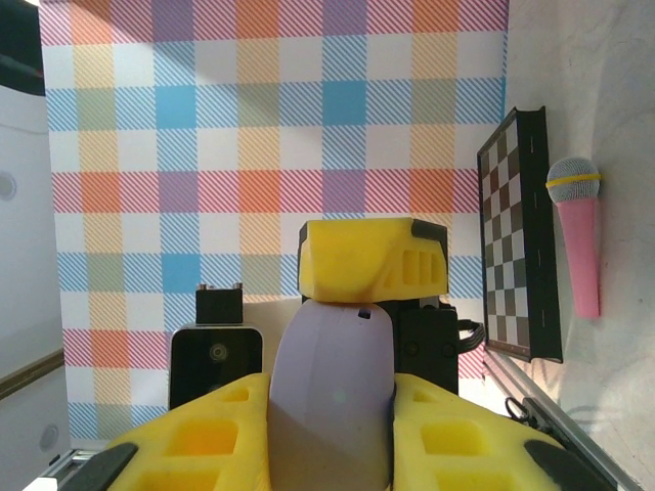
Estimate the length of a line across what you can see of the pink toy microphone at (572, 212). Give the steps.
Physical size ≈ 14.9 cm
Opposite edges: (572, 291), (573, 157)
Size in the image = √((573 − 572)² + (291 − 157)²) = 134 px
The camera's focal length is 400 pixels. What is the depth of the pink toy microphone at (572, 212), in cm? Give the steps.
Depth = focal length × physical size / size in the image = 400 × 14.9 / 134 = 44.5 cm
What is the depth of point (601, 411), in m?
0.43
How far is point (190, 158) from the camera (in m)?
0.84
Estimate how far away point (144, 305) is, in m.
0.88
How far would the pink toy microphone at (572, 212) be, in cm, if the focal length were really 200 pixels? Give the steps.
Depth = focal length × physical size / size in the image = 200 × 14.9 / 134 = 22.2 cm
